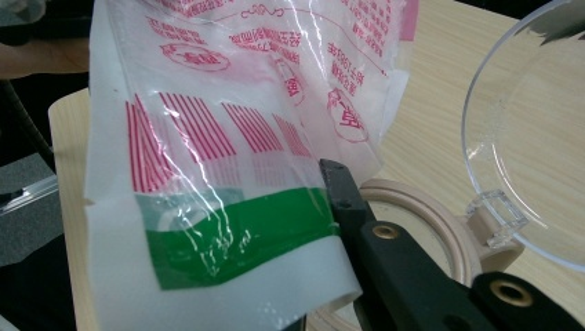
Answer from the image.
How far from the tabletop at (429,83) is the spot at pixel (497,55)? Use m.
It's about 0.255 metres.
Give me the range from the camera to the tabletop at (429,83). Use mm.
Close to 339 millimetres.
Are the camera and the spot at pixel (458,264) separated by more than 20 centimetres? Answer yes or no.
No
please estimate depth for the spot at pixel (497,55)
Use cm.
Looks like 10.5 centimetres.
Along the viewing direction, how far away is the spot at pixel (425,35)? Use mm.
The camera is 408 millimetres from the spot at pixel (425,35).
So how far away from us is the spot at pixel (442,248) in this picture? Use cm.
Roughly 12.9 centimetres from the viewpoint.
